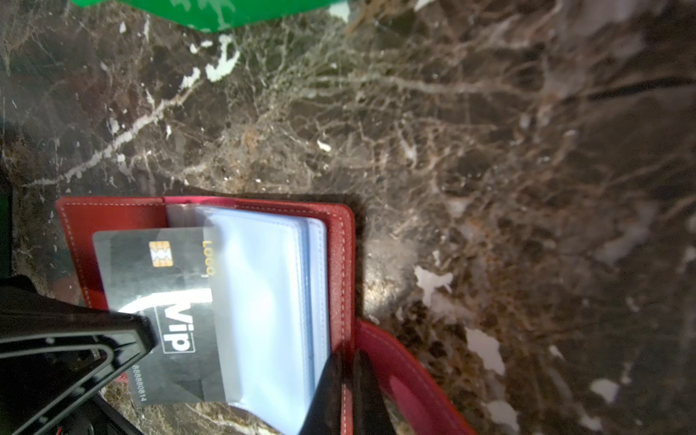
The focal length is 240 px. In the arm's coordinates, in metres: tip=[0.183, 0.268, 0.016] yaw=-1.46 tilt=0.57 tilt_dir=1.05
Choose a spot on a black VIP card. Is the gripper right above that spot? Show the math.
Black VIP card: pixel (153, 268)
Going straight down, the gripper lands at: (349, 356)
Gap right in the picture ≈ -0.083 m
Gap up in the picture ≈ 0.031 m
Picture right, in the arm's axes = (cos(yaw), sin(yaw)) = (cos(-1.46), sin(-1.46)) = (0.111, -0.994)
Picture up, in the arm's axes = (-sin(yaw), cos(yaw)) = (0.994, 0.111)
Move = gap right × picture right + gap up × picture up = -0.083 × (0.111, -0.994) + 0.031 × (0.994, 0.111) = (0.022, 0.086) m
Target = tip + move = (0.183, 0.268) + (0.022, 0.086) = (0.205, 0.354) m
Length of the move = √(0.022² + 0.086²) = 0.089 m
Lined up (within 0.02 m)? 0.089 ≥ 0.02, so no
